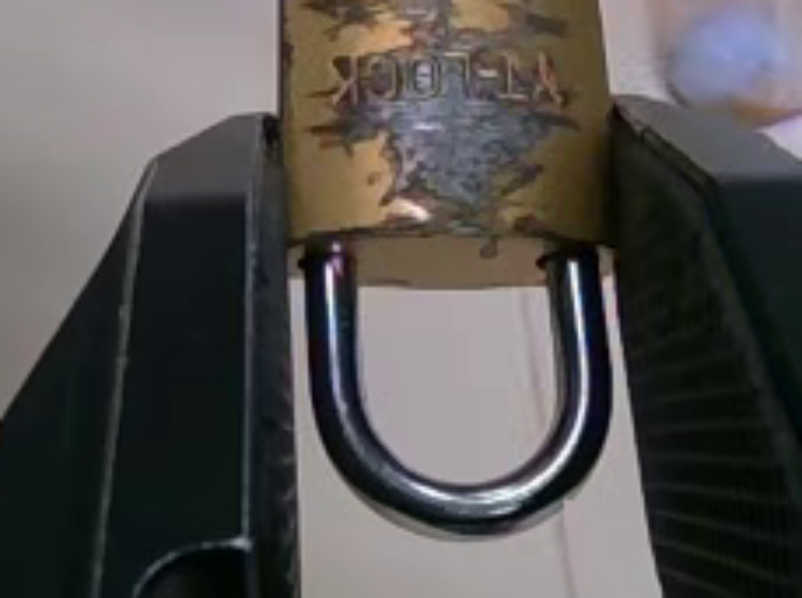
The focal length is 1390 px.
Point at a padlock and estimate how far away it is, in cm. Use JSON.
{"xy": [443, 106], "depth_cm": 9.6}
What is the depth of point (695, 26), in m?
0.48
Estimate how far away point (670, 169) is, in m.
0.09
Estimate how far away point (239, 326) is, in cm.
7.1
